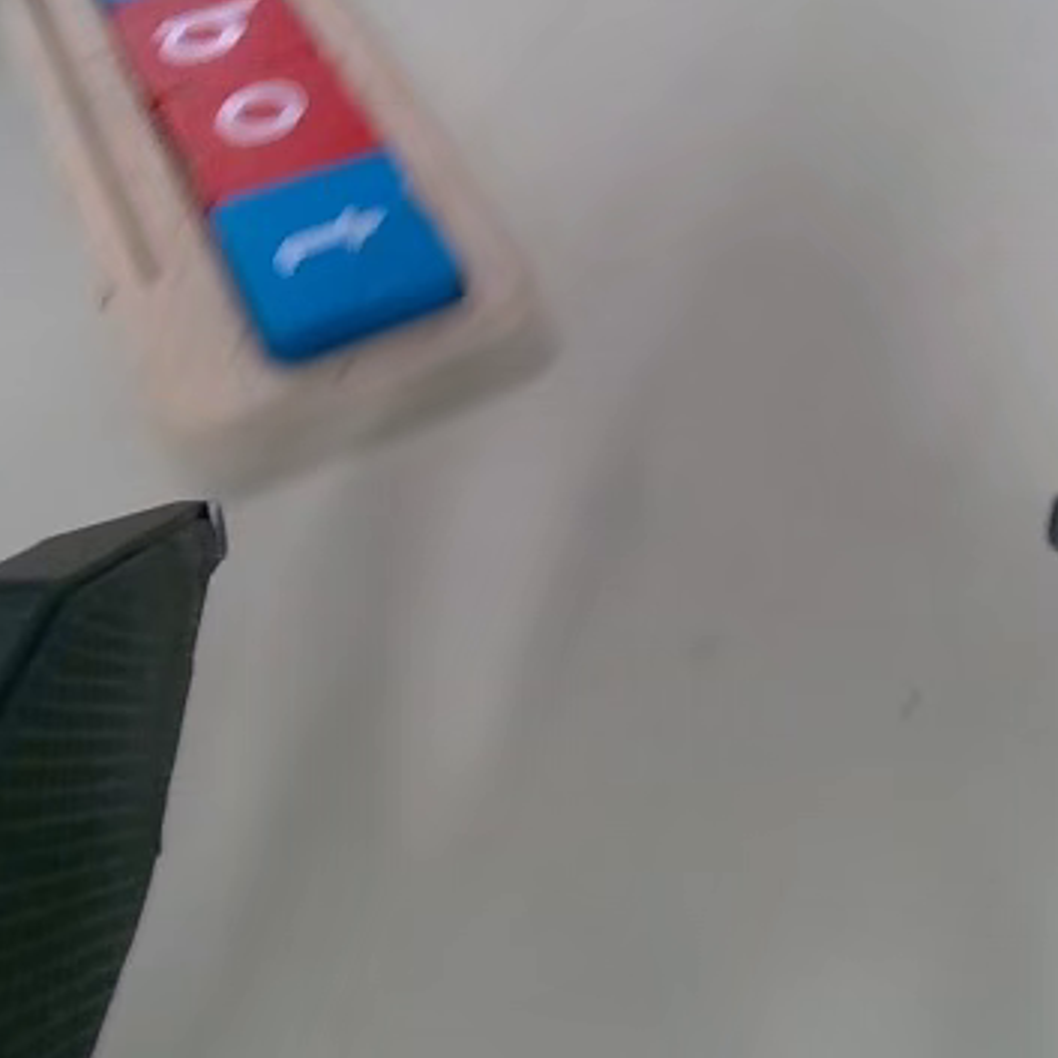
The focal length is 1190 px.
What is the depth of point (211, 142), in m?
0.21
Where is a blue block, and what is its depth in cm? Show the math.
Position in the image: (337, 259)
Edges: (240, 291), (427, 218)
Span in pixels = sqrt((427 - 240)^2 + (291 - 218)^2) = 201 px
Actual span ≈ 3.2 cm
Depth = focal length * actual span / span in pixels = 1190 * 3.2 / 201 = 18.9 cm
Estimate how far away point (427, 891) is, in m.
0.14
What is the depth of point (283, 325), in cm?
18.2
